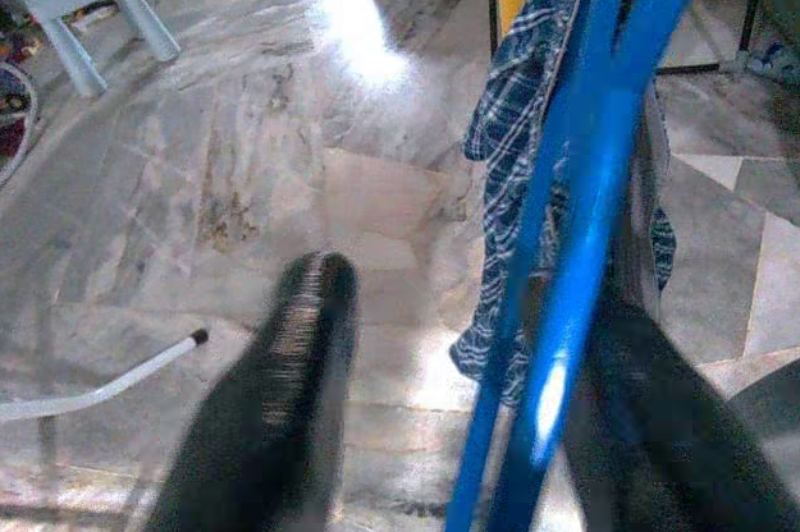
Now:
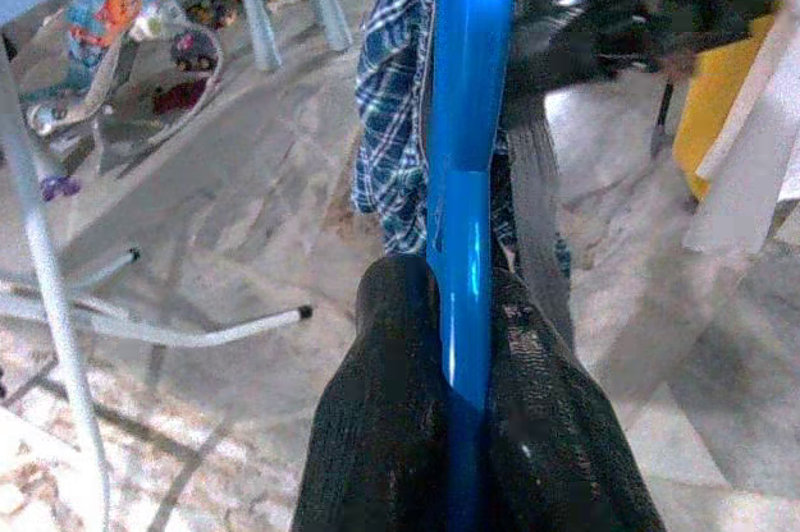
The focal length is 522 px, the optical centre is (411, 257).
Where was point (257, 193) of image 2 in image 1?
[117, 229]
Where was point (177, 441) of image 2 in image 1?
[94, 511]
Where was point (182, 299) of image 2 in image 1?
[60, 362]
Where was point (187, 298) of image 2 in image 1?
[66, 359]
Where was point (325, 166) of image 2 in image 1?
[183, 183]
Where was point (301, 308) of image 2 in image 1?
[194, 334]
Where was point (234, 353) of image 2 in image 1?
[135, 400]
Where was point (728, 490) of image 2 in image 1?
hidden
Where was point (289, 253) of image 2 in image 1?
[168, 282]
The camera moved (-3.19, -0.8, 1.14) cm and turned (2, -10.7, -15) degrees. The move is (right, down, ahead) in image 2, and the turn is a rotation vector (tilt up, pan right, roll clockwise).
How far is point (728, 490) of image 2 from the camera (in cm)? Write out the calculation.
In image 1: hidden, so can't triangulate
Depth ≈ 71.6 cm
